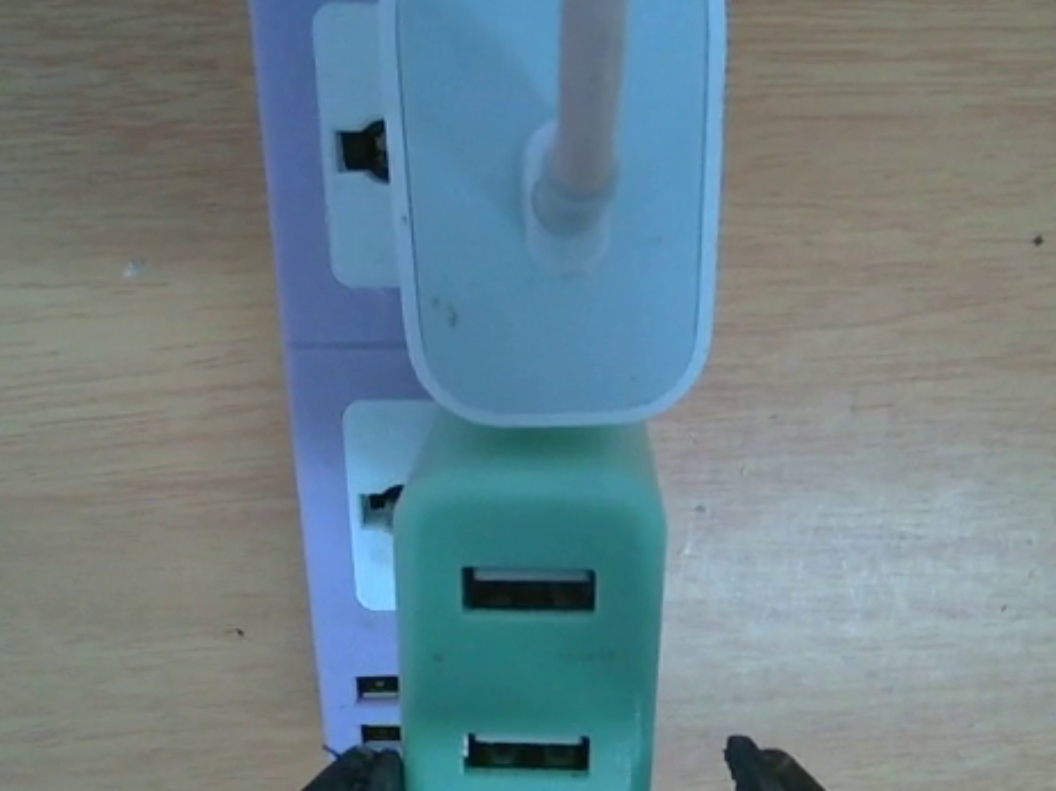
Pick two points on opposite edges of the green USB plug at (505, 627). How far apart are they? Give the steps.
Real span ≈ 2.6 cm
Edges: (398, 623), (659, 635)
Span in the image = √((659 - 398)² + (635 - 623)²) = 261 px
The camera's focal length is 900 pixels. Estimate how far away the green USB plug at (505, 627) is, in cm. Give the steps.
Distance = focal length × real span / span in the image = 900 × 2.6 / 261 = 9.0 cm
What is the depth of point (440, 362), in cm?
8.0
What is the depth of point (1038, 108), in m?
0.143
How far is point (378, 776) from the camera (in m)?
0.084
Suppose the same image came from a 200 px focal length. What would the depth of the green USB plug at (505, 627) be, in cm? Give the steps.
Distance = focal length × real span / span in the image = 200 × 2.6 / 261 = 2.0 cm
